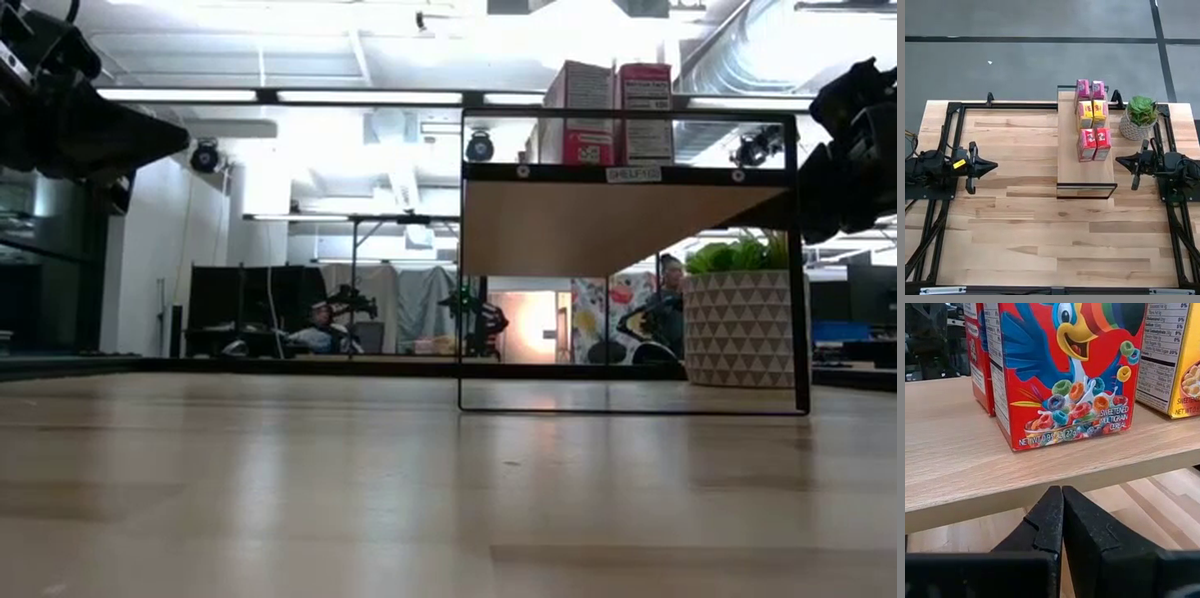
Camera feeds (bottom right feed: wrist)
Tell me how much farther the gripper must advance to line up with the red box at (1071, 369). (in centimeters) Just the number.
3.8
